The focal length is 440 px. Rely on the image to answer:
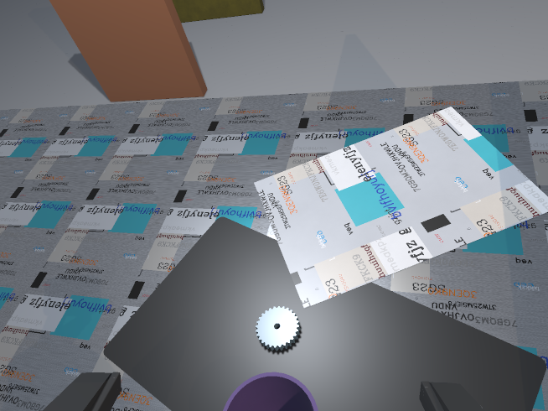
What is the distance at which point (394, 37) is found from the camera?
2.26 metres

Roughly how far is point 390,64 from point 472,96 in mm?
1597

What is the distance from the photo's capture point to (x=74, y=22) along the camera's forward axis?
2.12 m

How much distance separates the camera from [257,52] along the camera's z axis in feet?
8.12

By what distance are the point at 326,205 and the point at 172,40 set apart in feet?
5.87

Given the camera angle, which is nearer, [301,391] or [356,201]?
[301,391]

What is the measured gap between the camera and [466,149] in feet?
1.85

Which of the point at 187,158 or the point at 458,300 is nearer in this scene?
the point at 458,300

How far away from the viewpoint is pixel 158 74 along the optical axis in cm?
225.0

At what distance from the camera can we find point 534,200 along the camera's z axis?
49.3 centimetres

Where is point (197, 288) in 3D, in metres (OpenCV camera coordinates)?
(-0.090, 0.098, 0.519)

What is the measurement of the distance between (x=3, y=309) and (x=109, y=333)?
16.9 cm

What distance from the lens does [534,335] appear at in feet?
1.32

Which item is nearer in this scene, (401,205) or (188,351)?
(188,351)

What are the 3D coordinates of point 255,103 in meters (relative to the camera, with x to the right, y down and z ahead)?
(-0.030, -0.169, 0.738)

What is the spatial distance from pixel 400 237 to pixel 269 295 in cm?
16.1

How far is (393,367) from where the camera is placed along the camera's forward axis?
1.345 feet

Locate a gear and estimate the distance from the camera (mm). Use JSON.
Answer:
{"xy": [281, 334], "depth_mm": 448}
